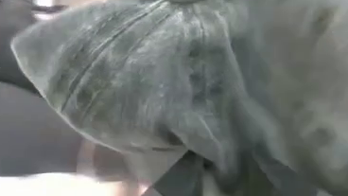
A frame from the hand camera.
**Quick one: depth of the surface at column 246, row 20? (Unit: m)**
0.111 metres.

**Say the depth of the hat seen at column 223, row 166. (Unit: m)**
0.099 metres.

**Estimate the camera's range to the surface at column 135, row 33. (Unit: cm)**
11.0 centimetres.

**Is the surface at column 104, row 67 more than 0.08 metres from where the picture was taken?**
Yes.

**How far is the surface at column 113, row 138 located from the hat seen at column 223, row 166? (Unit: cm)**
4.3 centimetres.

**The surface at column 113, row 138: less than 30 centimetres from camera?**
Yes.

